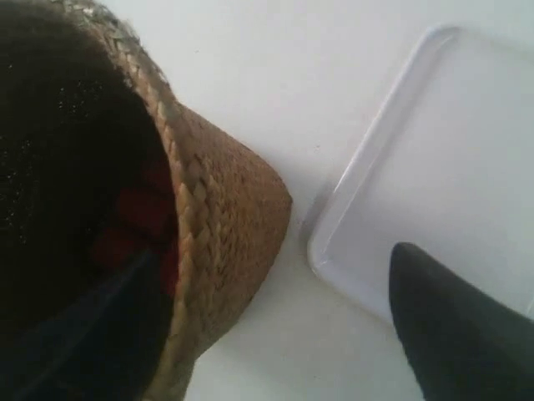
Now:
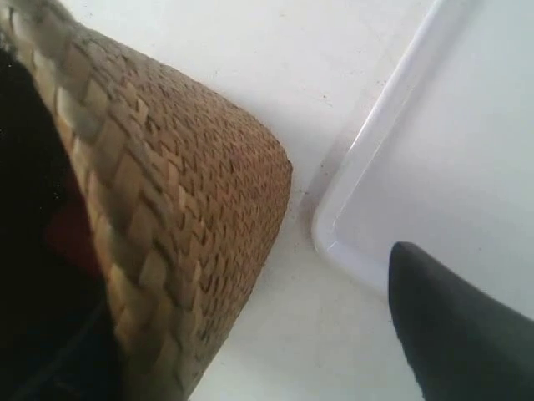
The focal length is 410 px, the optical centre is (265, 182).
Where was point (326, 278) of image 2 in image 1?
[318, 293]
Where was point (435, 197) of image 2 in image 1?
[404, 225]
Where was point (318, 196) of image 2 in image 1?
[312, 224]
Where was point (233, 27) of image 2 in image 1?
[248, 96]
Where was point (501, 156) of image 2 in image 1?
[454, 193]
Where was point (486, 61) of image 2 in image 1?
[438, 121]
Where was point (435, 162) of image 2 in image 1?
[403, 197]
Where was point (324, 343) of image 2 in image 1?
[316, 351]
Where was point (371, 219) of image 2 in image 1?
[355, 243]
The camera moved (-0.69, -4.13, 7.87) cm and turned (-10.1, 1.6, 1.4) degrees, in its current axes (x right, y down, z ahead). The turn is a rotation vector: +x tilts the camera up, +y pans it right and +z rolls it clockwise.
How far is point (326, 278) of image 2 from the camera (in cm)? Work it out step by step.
Same point in image 1: (318, 293)
Lens distortion: small
With the camera's turn undone = (318, 293) rotated by (10.1, -1.6, -1.4) degrees = (307, 217)
Disparity in y = 217 − 278 = -61 px
Pixels from centre = 217 − 182 = 35 px
Depth = (focal length × move down − pixels from centre × move ahead) ÷ disparity = (410 × (-4.13) − 35 × 7.87) ÷ (-61) = (-1693.3 − 275.45) ÷ (-61) = -1968.75 ÷ (-61) = 32.3 cm
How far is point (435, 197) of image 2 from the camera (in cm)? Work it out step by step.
Same point in image 1: (404, 225)
Lens distortion: small
With the camera's turn undone = (404, 225) rotated by (10.1, -1.6, -1.4) degrees = (391, 149)
Disparity in y = 149 − 197 = -48 px
Pixels from centre = 149 − 182 = -33 px
Depth = (focal length × move down − pixels from centre × move ahead) ÷ disparity = (410 × (-4.13) − (-33) × 7.87) ÷ (-48) = (-1693.3 − (-259.71)) ÷ (-48) = -1433.59 ÷ (-48) = 29.9 cm
